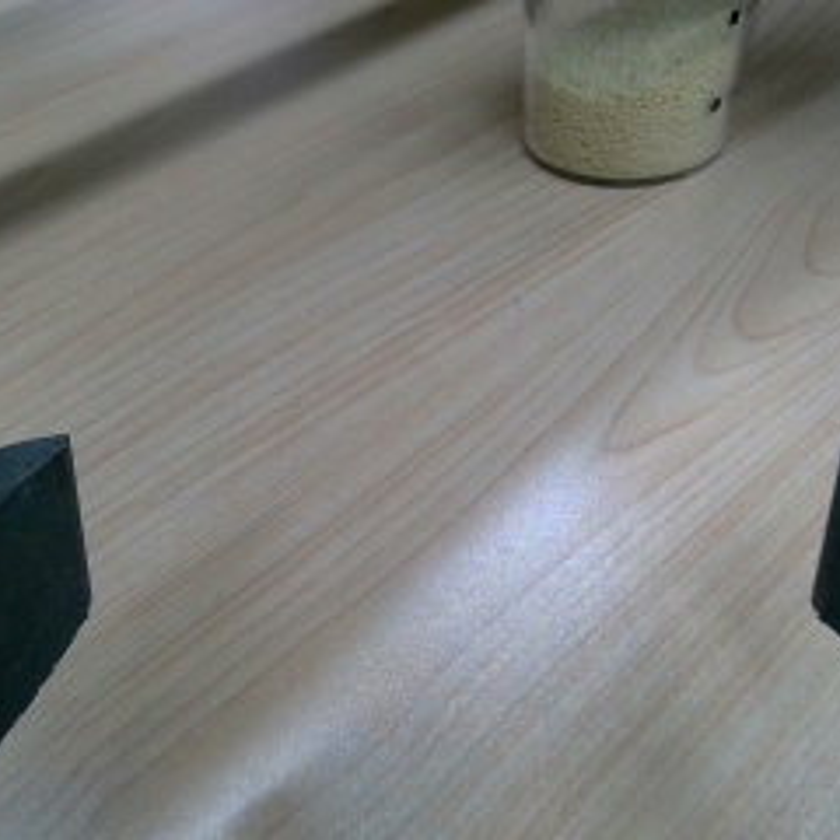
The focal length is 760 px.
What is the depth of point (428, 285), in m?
0.191
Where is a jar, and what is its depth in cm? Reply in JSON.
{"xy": [631, 61], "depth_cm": 18.8}
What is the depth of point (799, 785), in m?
0.105
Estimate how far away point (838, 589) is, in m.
0.087
